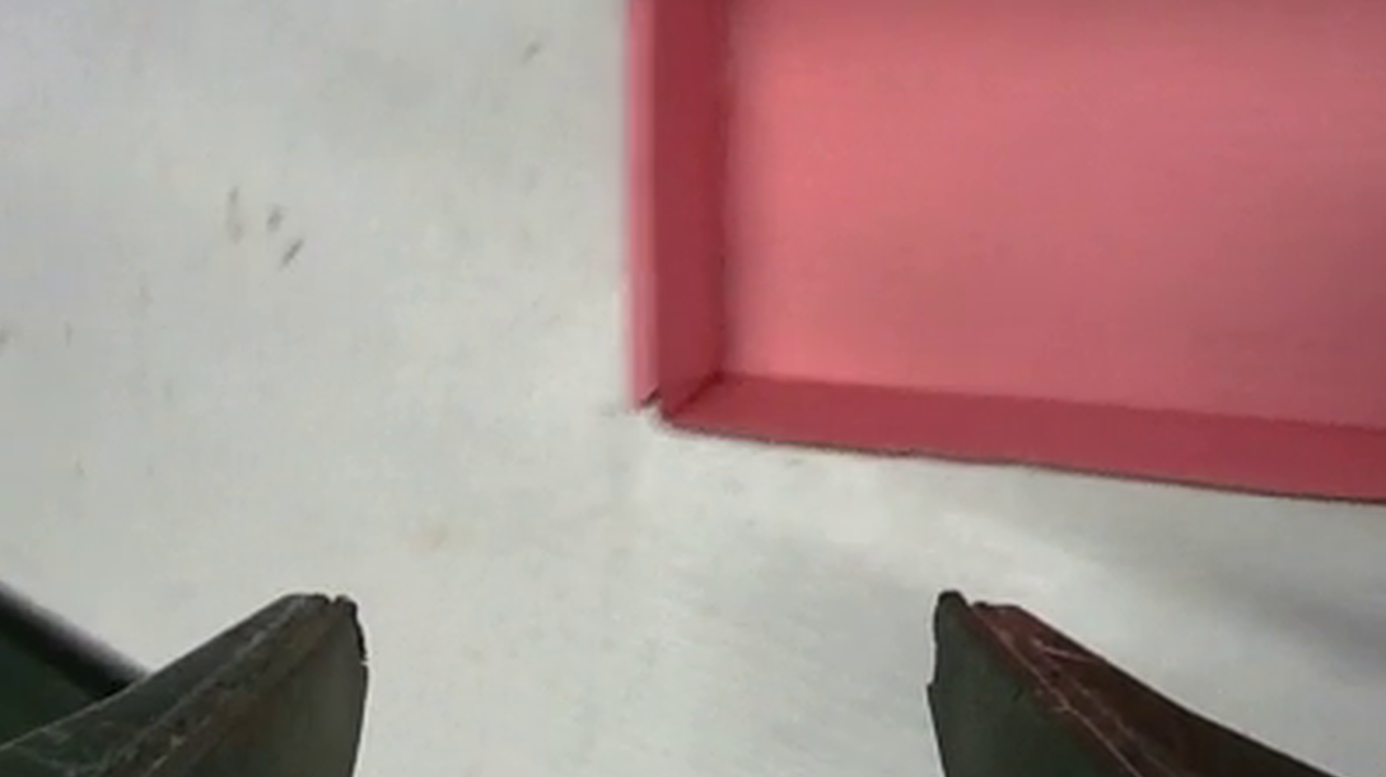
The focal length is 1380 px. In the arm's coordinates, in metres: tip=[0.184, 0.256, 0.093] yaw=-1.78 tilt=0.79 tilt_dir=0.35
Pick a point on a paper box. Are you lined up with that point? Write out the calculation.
Paper box: pixel (1114, 141)
Where the gripper would land if lowered vertically: (889, 392)
Error right in the image ≈ 0.032 m
Error up in the image ≈ 0.041 m
Image right, in the arm's axes = (cos(yaw), sin(yaw)) = (cos(-1.78), sin(-1.78)) = (-0.208, -0.978)
Image up, in the arm's axes = (-sin(yaw), cos(yaw)) = (0.978, -0.208)
Move = error right * image right + error up * image up = 0.032 * (-0.208, -0.978) + 0.041 * (0.978, -0.208) = (0.033, -0.040) m
Goal = tip + move = (0.184, 0.256) + (0.033, -0.040) = (0.217, 0.216) m
Distance to move = sqrt(0.033^2 + (-0.040)^2) = 0.052 m
Lined up (within 0.02 m)? 0.052 >= 0.02, so no
